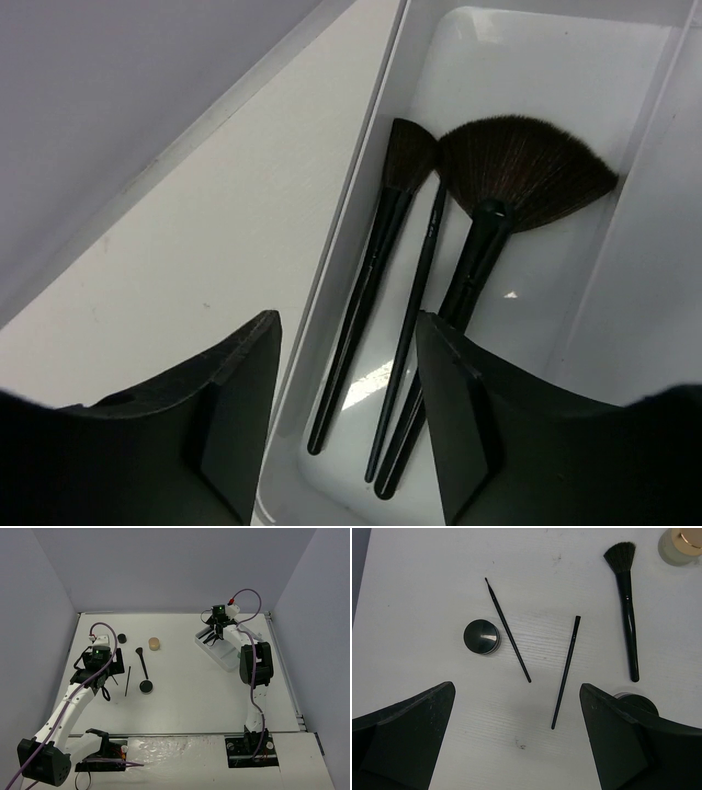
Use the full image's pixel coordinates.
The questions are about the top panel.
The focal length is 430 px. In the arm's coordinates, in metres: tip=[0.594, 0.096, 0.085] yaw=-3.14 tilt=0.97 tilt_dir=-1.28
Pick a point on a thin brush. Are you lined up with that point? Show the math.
Thin brush: at (409, 318)
Going straight down, the gripper lands at: (403, 310)
Error right in the picture: about 0.003 m
Error up in the picture: about -0.004 m
Picture right, in the arm's axes = (cos(yaw), sin(yaw)) = (cos(-3.14), sin(-3.14)) = (-1.000, -0.002)
Picture up, in the arm's axes = (-sin(yaw), cos(yaw)) = (0.002, -1.000)
Move = error right * picture right + error up * picture up = 0.003 * (-1.000, -0.002) + (-0.004) * (0.002, -1.000) = (-0.003, 0.004) m
New position = tip + move = (0.594, 0.096) + (-0.003, 0.004) = (0.591, 0.100) m
Length of the move = sqrt((-0.003)^2 + 0.004^2) = 0.005 m
Lined up (within 0.02 m)? 0.005 < 0.02, so yes
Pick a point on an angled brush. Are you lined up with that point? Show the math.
Angled brush: at (379, 274)
Going straight down, the gripper lands at: (403, 310)
Error right in the picture: about -0.011 m
Error up in the picture: about 0.018 m
Picture right, in the arm's axes = (cos(yaw), sin(yaw)) = (cos(-3.14), sin(-3.14)) = (-1.000, -0.002)
Picture up, in the arm's axes = (-sin(yaw), cos(yaw)) = (0.002, -1.000)
Move = error right * picture right + error up * picture up = -0.011 * (-1.000, -0.002) + 0.018 * (0.002, -1.000) = (0.011, -0.018) m
New position = tip + move = (0.594, 0.096) + (0.011, -0.018) = (0.605, 0.078) m
Length of the move = sqrt(0.011^2 + (-0.018)^2) = 0.021 m
Lined up (within 0.02 m)? 0.021 >= 0.02, so no
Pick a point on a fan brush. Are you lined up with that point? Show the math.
Fan brush: at (515, 175)
Going straight down, the gripper lands at: (403, 310)
Error right in the picture: about 0.053 m
Error up in the picture: about 0.059 m
Picture right, in the arm's axes = (cos(yaw), sin(yaw)) = (cos(-3.14), sin(-3.14)) = (-1.000, -0.002)
Picture up, in the arm's axes = (-sin(yaw), cos(yaw)) = (0.002, -1.000)
Move = error right * picture right + error up * picture up = 0.053 * (-1.000, -0.002) + 0.059 * (0.002, -1.000) = (-0.053, -0.059) m
New position = tip + move = (0.594, 0.096) + (-0.053, -0.059) = (0.541, 0.037) m
Length of the move = sqrt((-0.053)^2 + (-0.059)^2) = 0.079 m
Lined up (within 0.02 m)? 0.079 >= 0.02, so no
